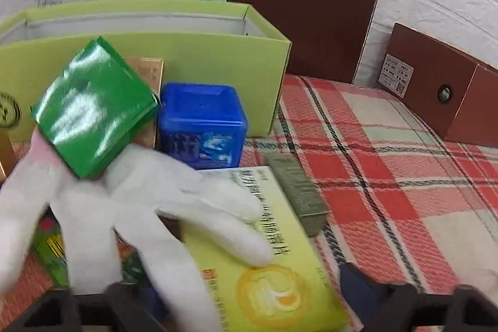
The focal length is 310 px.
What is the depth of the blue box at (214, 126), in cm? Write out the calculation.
Actual size ≈ 5.4 cm
Edge pixels: (158, 123), (246, 129)
Apparent size = √((246 - 158)² + (129 - 123)²) = 88 px
Distance = focal length × actual size / apparent size = 310 × 5.4 / 88 = 19.0 cm
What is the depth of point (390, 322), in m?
0.073
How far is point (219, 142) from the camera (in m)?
0.189
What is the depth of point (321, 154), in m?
0.274
